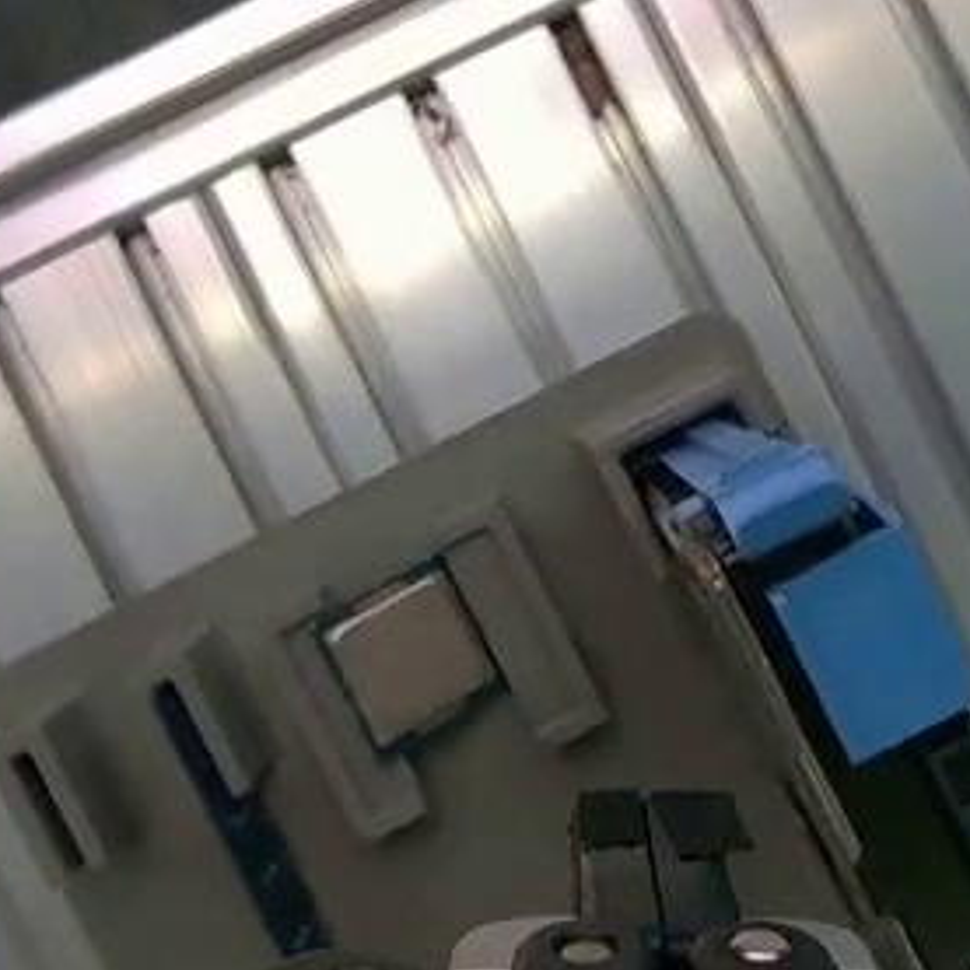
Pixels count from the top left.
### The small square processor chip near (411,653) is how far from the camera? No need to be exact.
The small square processor chip near (411,653) sits about 32 centimetres away.

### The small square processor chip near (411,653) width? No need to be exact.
Maybe 3 centimetres.

